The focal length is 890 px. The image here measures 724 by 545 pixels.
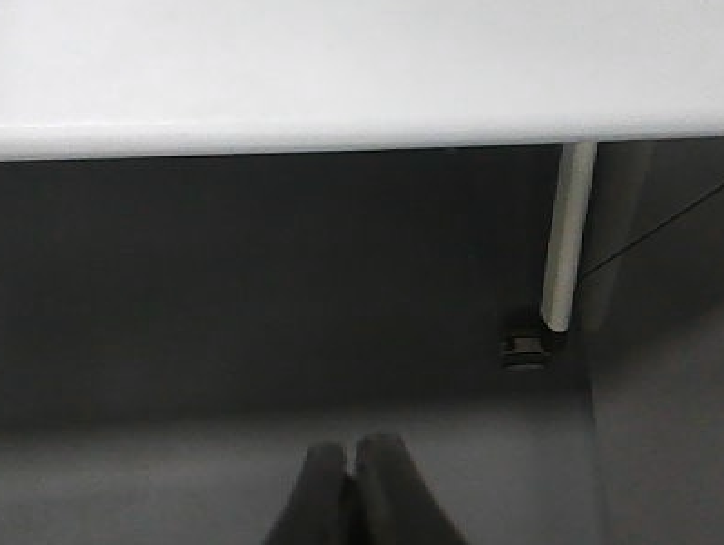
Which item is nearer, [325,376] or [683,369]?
[683,369]

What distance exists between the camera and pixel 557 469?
44.81 inches

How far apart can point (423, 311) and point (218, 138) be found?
0.80 metres

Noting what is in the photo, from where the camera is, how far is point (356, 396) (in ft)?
3.70

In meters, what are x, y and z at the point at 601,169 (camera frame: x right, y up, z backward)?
(0.273, 0.117, -1.025)

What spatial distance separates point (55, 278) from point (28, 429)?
186 millimetres

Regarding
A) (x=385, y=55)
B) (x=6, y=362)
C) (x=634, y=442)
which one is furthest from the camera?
(x=6, y=362)

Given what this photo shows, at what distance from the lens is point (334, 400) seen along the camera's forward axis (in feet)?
3.69

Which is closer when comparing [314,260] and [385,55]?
[385,55]

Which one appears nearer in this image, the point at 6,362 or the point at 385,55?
the point at 385,55

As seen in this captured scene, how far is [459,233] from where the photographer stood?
1201 mm

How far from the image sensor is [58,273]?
111.7 cm

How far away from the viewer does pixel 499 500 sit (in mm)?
1120

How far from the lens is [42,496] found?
1056mm

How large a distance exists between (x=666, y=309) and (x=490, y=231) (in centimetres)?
36.2

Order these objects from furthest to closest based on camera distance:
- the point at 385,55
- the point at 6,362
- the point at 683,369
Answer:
the point at 6,362 > the point at 683,369 > the point at 385,55

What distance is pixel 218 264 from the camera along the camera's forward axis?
3.758ft

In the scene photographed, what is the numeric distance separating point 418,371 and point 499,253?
0.20 m

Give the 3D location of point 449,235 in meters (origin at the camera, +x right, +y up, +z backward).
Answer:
(0.117, 0.050, -1.198)

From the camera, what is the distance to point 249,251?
1156mm

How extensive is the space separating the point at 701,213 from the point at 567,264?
1.003ft

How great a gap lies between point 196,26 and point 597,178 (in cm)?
72.6

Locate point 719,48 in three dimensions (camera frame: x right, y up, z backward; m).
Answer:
(0.169, 0.106, -0.428)
